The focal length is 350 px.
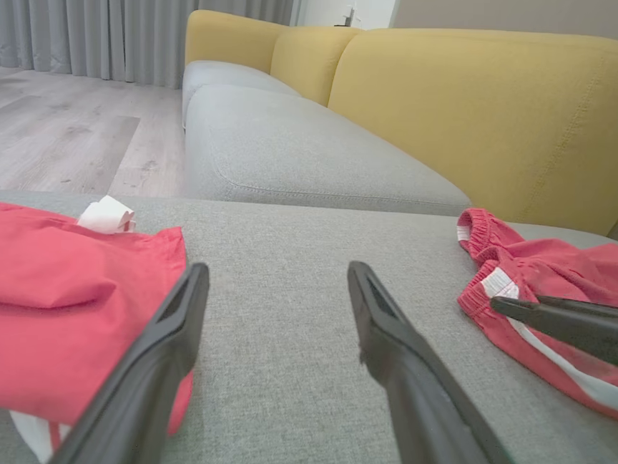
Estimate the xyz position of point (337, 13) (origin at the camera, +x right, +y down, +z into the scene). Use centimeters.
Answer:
(18.2, -141.9, 233.4)

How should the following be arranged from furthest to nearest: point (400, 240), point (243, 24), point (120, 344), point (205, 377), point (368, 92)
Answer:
1. point (243, 24)
2. point (368, 92)
3. point (400, 240)
4. point (205, 377)
5. point (120, 344)

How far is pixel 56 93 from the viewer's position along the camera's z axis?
2221 millimetres

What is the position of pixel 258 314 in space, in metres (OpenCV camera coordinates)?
(-0.033, 0.055, 0.227)

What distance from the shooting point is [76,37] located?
282.3 cm

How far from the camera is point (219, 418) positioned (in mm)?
161

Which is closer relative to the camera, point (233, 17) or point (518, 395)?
point (518, 395)

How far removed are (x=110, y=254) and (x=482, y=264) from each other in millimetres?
314

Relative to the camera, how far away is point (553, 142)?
679mm

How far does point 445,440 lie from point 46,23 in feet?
12.713

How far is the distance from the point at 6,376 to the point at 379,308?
14.1 centimetres

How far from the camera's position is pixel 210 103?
107.2 centimetres

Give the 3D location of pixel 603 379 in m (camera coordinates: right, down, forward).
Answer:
(0.184, 0.092, 0.222)

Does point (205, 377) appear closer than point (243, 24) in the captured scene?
Yes

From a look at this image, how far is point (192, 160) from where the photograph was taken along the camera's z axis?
838mm

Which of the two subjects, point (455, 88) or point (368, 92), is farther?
point (368, 92)

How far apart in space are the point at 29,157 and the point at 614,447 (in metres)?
1.703

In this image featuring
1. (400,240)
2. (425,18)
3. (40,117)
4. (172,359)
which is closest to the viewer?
(172,359)

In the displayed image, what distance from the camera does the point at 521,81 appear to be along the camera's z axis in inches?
29.19

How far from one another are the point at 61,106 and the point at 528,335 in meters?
2.511

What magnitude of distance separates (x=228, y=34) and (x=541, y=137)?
2375 mm

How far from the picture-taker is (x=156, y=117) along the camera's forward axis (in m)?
2.129

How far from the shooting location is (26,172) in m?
1.150
